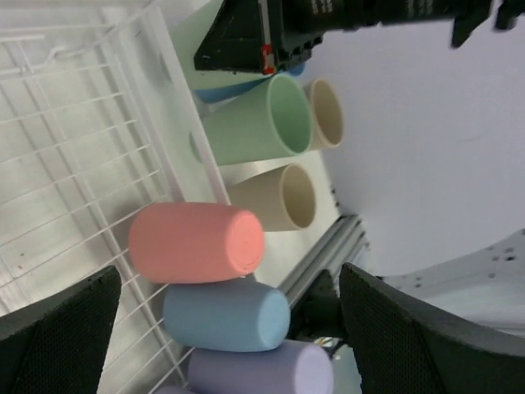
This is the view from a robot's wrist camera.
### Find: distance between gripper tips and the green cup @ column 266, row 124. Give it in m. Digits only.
0.245

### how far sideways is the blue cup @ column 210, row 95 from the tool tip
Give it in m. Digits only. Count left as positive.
+0.024

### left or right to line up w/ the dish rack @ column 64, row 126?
left

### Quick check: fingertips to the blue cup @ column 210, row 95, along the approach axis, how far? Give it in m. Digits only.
0.336

